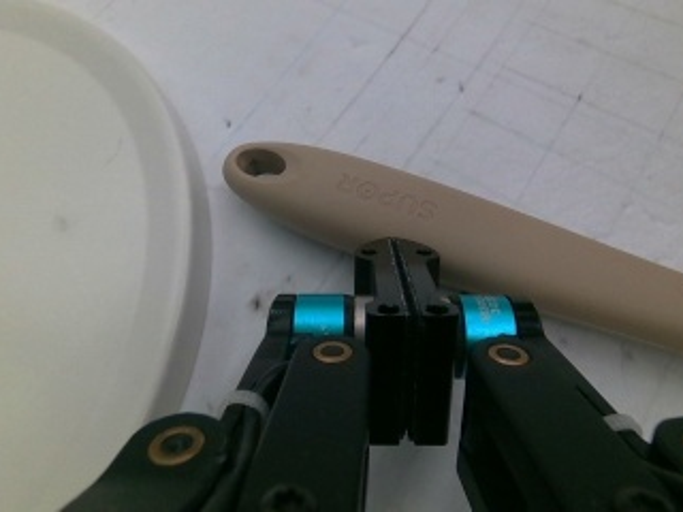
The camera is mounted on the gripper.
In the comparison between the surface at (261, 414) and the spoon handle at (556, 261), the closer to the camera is the surface at (261, 414).
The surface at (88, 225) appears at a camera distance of 0.122 m.
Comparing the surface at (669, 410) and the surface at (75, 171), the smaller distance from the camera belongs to the surface at (669, 410).
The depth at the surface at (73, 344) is 0.110 m.
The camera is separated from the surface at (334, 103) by 0.140 m.
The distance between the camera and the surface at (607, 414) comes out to 0.059 m.
